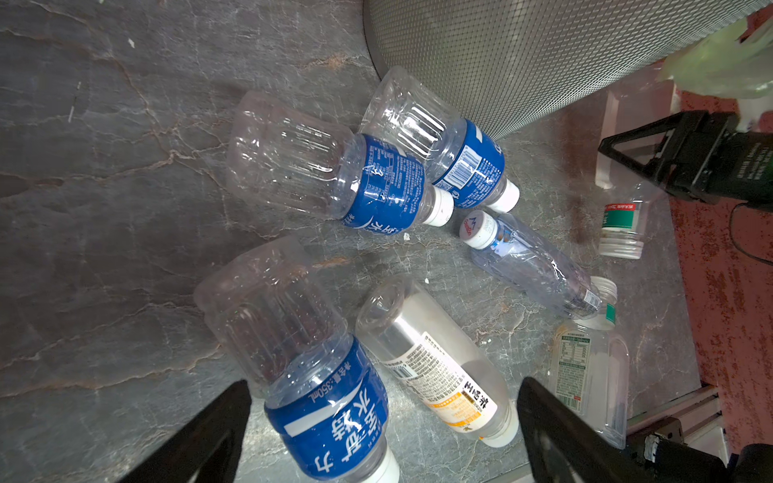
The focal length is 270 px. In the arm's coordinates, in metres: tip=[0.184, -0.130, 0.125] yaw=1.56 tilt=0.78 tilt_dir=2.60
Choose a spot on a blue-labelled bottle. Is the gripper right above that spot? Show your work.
Blue-labelled bottle: pixel (272, 317)
Going straight down, the gripper lands at: (330, 360)
Error right in the picture ≈ -0.031 m
Error up in the picture ≈ 0.023 m
Picture right, in the arm's axes = (cos(yaw), sin(yaw)) = (cos(1.56), sin(1.56)) = (0.011, 1.000)
Picture up, in the arm's axes = (-sin(yaw), cos(yaw)) = (-1.000, 0.011)
Move = error right × picture right + error up × picture up = -0.031 × (0.011, 1.000) + 0.023 × (-1.000, 0.011) = (-0.023, -0.031) m
Target = tip + move = (0.184, -0.130) + (-0.023, -0.031) = (0.161, -0.161) m
Length of the move = √((-0.023)² + (-0.031)²) = 0.039 m
Lined up (within 0.02 m)? 0.039 ≥ 0.02, so no
